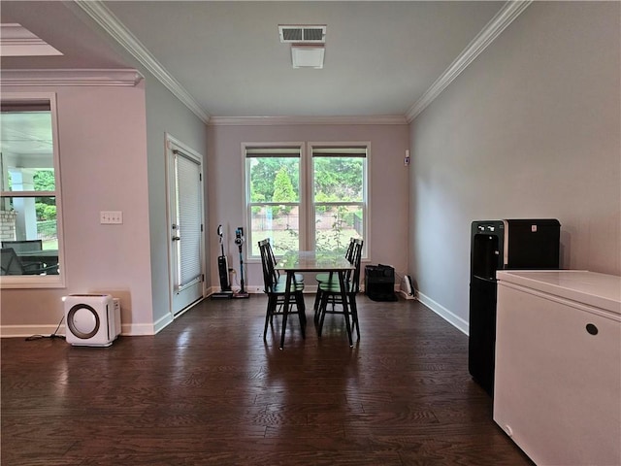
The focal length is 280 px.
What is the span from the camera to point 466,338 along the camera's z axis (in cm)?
276

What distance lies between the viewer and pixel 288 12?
2168 mm

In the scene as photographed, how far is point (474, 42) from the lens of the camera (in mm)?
2514

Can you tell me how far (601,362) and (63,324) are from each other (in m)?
4.09

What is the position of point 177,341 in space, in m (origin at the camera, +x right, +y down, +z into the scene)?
(-1.31, 1.06, 2.78)

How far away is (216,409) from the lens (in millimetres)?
1767

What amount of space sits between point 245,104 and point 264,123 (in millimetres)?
557

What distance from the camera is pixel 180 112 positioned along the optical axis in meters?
3.58

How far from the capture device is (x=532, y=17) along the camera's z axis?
6.45 ft

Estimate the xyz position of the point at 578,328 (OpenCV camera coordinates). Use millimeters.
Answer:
(1056, 376, 1116)

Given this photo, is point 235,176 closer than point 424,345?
No

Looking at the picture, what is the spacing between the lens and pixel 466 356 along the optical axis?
2377 mm

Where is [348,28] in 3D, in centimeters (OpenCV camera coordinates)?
(32, -169, 235)

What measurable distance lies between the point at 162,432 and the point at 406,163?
14.3 feet

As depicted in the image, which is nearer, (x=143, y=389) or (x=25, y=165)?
(x=143, y=389)

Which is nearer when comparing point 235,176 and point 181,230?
point 181,230

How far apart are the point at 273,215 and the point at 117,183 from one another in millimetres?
2234

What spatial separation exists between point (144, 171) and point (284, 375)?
2338 mm

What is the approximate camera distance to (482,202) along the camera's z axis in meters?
2.57

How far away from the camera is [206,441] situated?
1514 millimetres

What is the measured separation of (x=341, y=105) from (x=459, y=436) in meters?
3.80

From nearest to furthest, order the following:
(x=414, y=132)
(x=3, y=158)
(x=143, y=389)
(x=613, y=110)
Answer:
(x=613, y=110) → (x=143, y=389) → (x=3, y=158) → (x=414, y=132)

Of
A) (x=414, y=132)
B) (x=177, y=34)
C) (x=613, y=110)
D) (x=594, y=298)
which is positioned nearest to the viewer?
(x=594, y=298)
